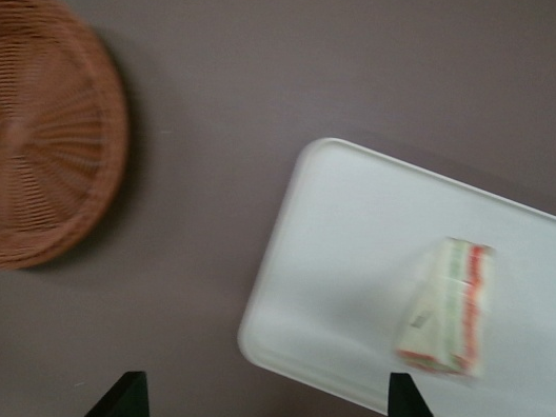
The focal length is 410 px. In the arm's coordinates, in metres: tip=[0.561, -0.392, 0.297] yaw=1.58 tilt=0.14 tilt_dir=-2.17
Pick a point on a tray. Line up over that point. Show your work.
Tray: at (331, 272)
Where the gripper would land: (320, 272)
Offset right in the picture: about 0.012 m
Offset up in the picture: about 0.000 m
Picture right, in the arm's axes = (cos(yaw), sin(yaw)) = (cos(1.58), sin(1.58)) = (-0.009, 1.000)
Picture up, in the arm's axes = (-sin(yaw), cos(yaw)) = (-1.000, -0.009)
Move = offset right * picture right + offset up * picture up = 0.012 * (-0.009, 1.000) + 0.000 * (-1.000, -0.009) = (0.000, 0.012) m
Target = tip + move = (0.561, -0.392) + (0.000, 0.012) = (0.561, -0.380) m
Distance to move = sqrt(0.000^2 + 0.012^2) = 0.012 m
Lined up to begin with (within 0.02 m)? 0.012 < 0.02, so yes
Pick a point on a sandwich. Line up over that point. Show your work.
Sandwich: at (453, 321)
Where the gripper would land: (320, 272)
Offset right in the picture: about 0.129 m
Offset up in the picture: about -0.038 m
Picture right, in the arm's axes = (cos(yaw), sin(yaw)) = (cos(1.58), sin(1.58)) = (-0.009, 1.000)
Picture up, in the arm's axes = (-sin(yaw), cos(yaw)) = (-1.000, -0.009)
Move = offset right * picture right + offset up * picture up = 0.129 * (-0.009, 1.000) + (-0.038) * (-1.000, -0.009) = (0.037, 0.129) m
Target = tip + move = (0.561, -0.392) + (0.037, 0.129) = (0.598, -0.263) m
Distance to move = sqrt(0.037^2 + 0.129^2) = 0.134 m
Lined up to begin with (within 0.02 m)? 0.134 >= 0.02, so no
